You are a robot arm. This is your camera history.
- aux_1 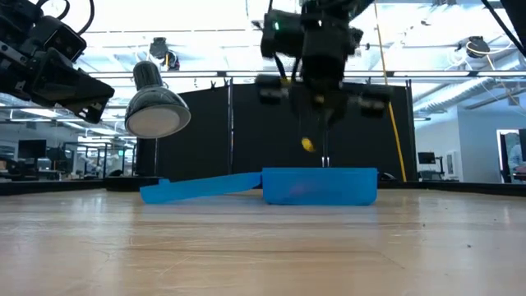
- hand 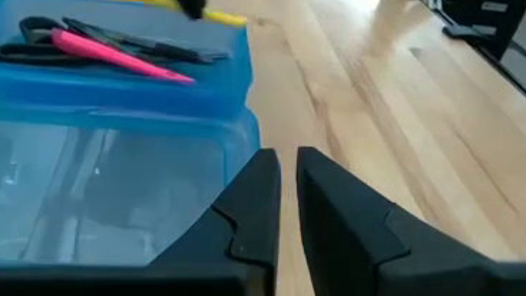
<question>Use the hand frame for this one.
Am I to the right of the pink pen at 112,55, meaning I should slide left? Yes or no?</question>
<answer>Yes</answer>
